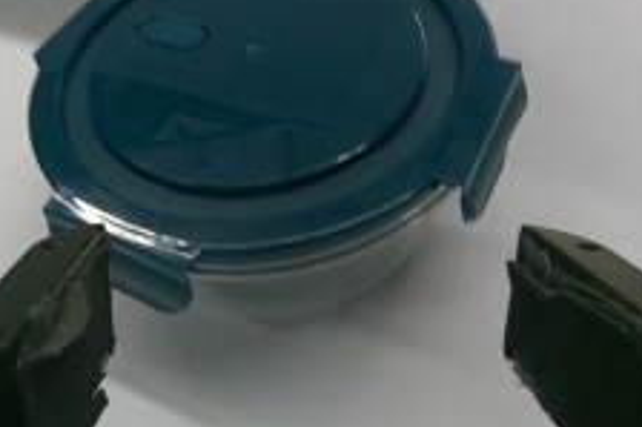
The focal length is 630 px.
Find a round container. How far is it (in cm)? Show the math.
Position in the image: (282, 96)
Endpoints: (44, 169), (519, 74)
Span in the image = sqrt((519 - 44)**2 + (169 - 74)**2) = 484 px
Actual span ~ 14.4 cm
Depth = focal length * actual span / span in the image = 630 * 14.4 / 484 = 18.7 cm
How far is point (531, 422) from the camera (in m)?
0.193
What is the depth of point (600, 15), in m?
0.288
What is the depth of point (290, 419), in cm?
20.6
